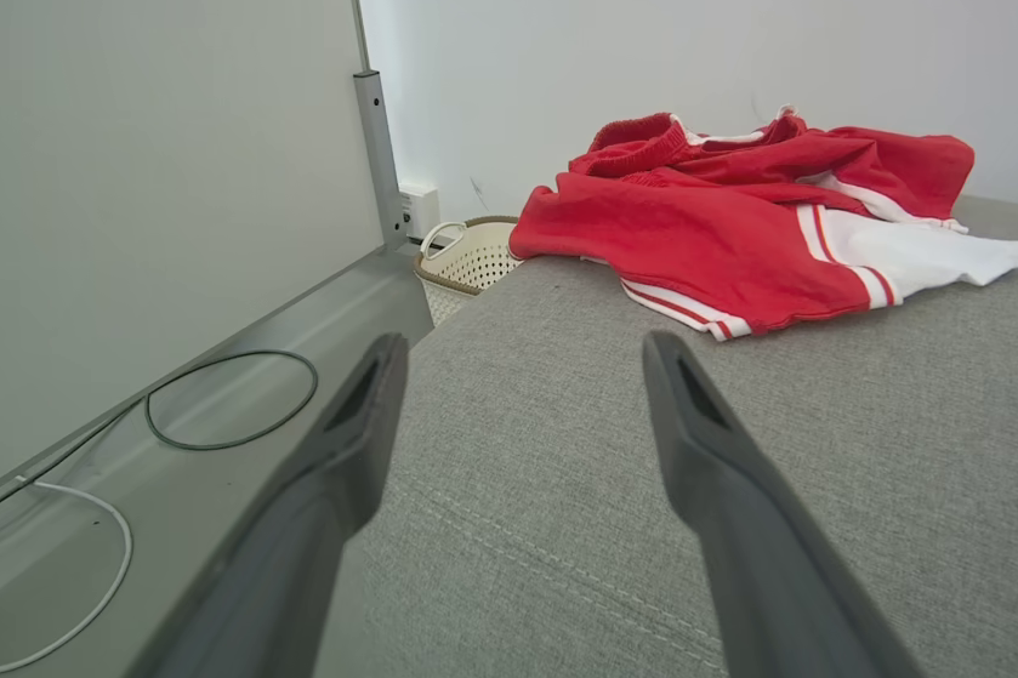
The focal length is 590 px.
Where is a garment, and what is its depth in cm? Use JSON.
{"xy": [768, 228], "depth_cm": 32.2}
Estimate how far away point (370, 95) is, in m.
0.91
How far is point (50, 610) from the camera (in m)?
0.50
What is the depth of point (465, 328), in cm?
34.3
